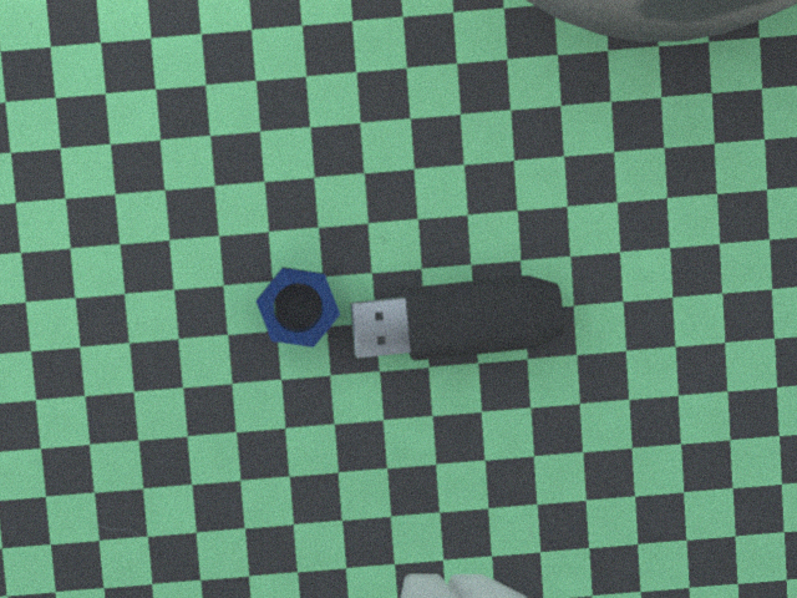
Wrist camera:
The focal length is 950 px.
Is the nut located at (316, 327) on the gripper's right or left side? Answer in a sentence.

Measured against the claw, the nut located at (316, 327) lies left.

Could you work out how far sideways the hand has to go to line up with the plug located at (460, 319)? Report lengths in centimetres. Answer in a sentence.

The left/right gap between the gripper fingers and the plug located at (460, 319) measures 1.6 centimetres to the right.

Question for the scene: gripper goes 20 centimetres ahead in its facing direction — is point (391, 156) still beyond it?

No

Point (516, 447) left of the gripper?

No

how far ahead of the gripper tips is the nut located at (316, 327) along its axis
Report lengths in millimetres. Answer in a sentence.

Moving straight along its axis, the tool tip reaches the level of the nut located at (316, 327) after 81 millimetres.

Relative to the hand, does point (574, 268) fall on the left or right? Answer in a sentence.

Horizontally, point (574, 268) is offset from the gripper to the right.

